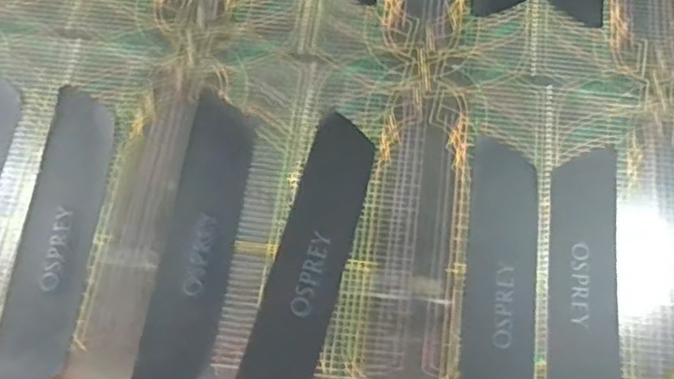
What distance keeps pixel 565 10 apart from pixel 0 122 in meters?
0.95

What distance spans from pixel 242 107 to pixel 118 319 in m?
0.37

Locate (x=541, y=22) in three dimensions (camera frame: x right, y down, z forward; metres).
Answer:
(0.354, -0.286, 0.955)

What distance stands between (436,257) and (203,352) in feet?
1.18

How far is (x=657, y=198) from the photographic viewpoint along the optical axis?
84.7 centimetres

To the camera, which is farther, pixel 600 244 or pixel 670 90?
pixel 670 90

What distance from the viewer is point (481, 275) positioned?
2.672 feet

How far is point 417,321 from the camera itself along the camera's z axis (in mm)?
800

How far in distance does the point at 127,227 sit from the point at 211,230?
12.5 cm

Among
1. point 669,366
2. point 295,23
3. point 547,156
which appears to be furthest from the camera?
point 295,23

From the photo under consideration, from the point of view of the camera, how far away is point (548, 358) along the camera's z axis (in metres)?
0.77

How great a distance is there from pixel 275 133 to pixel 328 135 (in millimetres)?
83

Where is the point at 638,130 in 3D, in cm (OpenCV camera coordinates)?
(50.0, -9.9, 88.5)

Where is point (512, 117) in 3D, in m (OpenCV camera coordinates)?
(0.288, -0.117, 0.901)

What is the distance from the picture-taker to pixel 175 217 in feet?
2.92

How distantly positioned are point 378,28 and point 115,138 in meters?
0.46

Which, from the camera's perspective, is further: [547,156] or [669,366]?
[547,156]

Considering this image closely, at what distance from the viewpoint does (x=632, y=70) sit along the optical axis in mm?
923

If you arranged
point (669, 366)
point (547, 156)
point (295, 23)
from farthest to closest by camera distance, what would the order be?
point (295, 23) > point (547, 156) > point (669, 366)

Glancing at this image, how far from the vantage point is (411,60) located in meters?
0.95

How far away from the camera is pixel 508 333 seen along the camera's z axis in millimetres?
781

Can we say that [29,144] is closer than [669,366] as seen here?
No

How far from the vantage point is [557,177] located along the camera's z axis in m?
0.85
